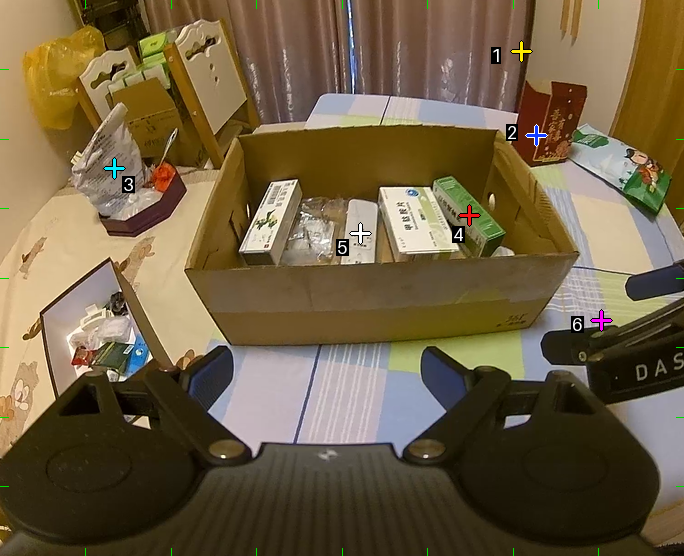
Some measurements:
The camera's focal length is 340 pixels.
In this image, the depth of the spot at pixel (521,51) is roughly 1.115 m.
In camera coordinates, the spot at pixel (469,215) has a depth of 0.378 m.
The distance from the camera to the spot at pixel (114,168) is 0.857 m.
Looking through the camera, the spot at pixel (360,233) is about 0.418 m away.
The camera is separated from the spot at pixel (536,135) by 0.484 m.
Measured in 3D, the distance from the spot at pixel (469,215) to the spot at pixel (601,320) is 0.224 m.
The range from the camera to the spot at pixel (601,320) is 0.339 m.
